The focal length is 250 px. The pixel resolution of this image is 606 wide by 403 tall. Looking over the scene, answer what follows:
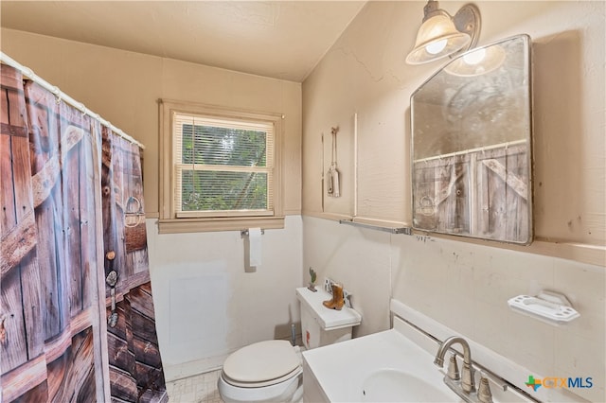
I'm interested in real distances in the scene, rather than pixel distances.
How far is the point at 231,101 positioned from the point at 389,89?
1.38m

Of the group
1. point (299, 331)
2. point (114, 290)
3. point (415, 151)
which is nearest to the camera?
point (415, 151)

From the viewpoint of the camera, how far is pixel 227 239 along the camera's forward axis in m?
2.05

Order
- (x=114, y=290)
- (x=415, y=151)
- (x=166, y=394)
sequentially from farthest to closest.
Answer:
(x=166, y=394), (x=114, y=290), (x=415, y=151)

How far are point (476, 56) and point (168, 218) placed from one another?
6.65 feet

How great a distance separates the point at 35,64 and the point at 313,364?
248 centimetres

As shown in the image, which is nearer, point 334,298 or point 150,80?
point 334,298

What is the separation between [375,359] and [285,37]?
1.89m

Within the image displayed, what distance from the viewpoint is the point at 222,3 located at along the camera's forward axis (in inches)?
53.7

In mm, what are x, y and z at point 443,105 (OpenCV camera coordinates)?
(508, -347, 896)

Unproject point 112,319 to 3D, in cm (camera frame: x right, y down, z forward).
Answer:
(-93, 58, 121)

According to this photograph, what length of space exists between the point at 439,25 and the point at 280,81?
5.41 feet

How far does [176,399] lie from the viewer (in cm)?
171

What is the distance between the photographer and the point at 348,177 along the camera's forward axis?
60.8 inches

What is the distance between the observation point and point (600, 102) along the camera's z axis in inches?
21.9

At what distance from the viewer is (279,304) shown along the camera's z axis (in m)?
2.20

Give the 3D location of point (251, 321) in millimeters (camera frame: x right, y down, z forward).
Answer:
(-439, 1020, 2111)

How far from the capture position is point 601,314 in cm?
54

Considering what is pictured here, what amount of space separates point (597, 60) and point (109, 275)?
6.12 feet

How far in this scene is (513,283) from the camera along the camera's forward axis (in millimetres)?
700

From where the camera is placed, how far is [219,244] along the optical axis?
2.03 m

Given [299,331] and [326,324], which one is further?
[299,331]
